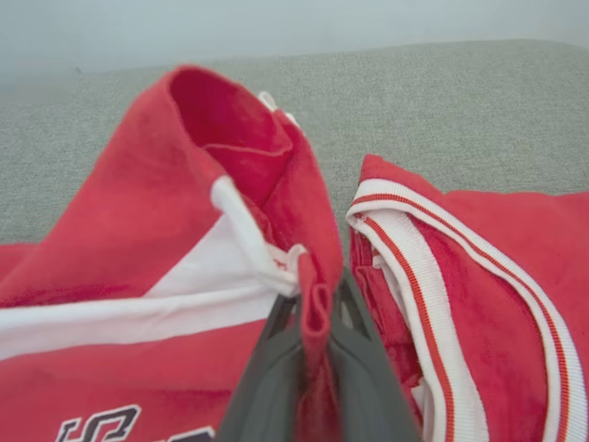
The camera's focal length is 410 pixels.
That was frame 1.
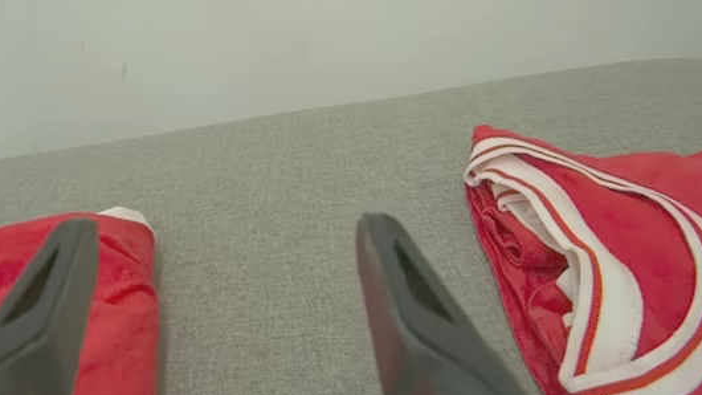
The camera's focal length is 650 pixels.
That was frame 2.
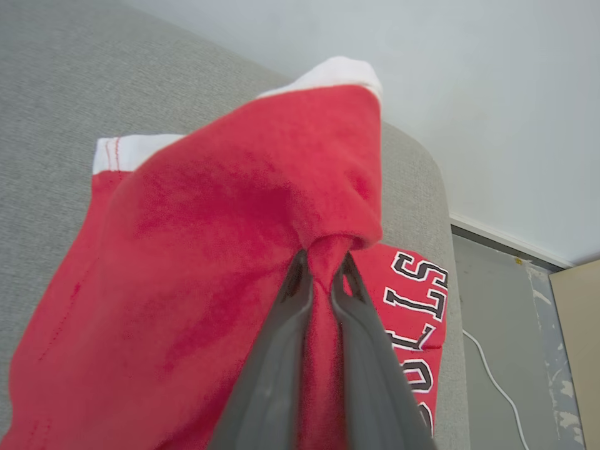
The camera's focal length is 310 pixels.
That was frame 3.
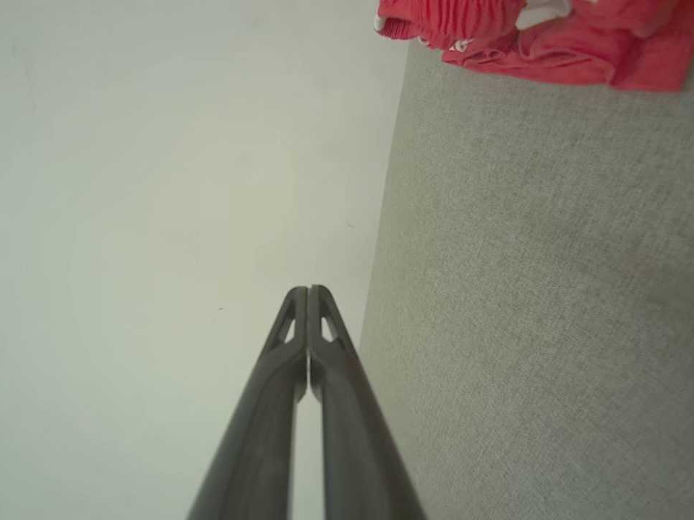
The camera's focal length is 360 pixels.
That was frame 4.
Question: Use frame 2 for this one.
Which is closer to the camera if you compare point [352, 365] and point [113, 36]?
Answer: point [352, 365]

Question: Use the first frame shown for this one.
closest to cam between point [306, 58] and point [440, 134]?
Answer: point [440, 134]

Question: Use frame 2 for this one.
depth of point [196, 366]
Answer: around 26.2 cm

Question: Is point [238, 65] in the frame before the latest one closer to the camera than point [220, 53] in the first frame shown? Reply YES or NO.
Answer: YES

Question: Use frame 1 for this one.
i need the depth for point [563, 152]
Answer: around 24.3 cm

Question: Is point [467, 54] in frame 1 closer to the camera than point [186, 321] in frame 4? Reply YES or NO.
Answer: YES

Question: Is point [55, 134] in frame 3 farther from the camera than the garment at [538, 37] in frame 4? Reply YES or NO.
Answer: YES

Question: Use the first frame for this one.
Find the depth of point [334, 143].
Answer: around 25.7 cm

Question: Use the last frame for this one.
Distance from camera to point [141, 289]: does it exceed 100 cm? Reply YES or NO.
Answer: NO

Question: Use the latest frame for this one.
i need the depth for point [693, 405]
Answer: around 12.2 cm

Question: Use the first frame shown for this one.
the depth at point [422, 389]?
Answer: around 13.4 cm

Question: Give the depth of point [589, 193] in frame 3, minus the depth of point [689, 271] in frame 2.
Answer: 36.6 cm

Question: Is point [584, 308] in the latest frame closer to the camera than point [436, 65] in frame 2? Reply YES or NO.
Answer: YES

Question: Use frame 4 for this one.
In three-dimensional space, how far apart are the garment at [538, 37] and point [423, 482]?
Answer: around 31.9 cm

